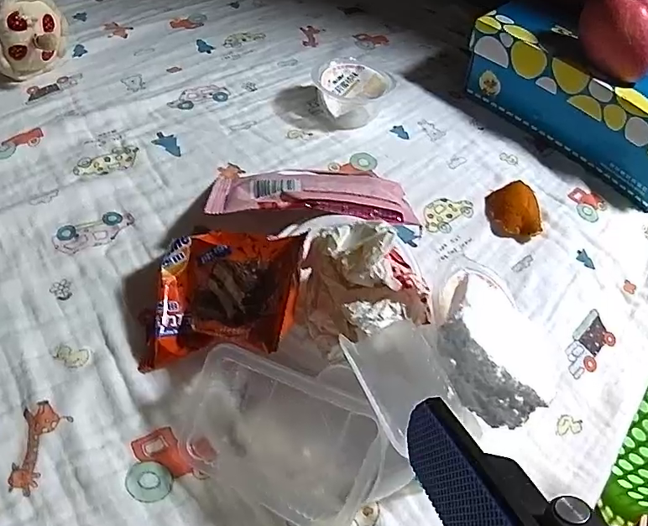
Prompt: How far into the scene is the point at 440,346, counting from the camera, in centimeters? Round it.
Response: about 22 centimeters

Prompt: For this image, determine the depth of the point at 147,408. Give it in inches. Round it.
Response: about 10 inches

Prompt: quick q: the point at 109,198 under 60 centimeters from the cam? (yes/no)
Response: yes

